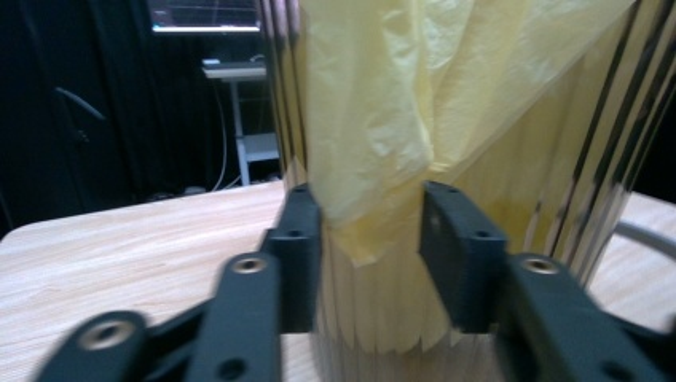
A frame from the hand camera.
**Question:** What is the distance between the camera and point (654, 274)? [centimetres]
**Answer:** 33.1 centimetres

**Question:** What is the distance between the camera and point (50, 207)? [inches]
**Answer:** 46.3 inches

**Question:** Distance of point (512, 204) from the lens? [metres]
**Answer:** 0.139 metres

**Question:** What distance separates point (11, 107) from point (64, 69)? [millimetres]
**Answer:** 237 millimetres

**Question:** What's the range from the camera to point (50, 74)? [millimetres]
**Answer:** 1113 millimetres

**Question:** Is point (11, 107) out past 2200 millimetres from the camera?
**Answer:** no

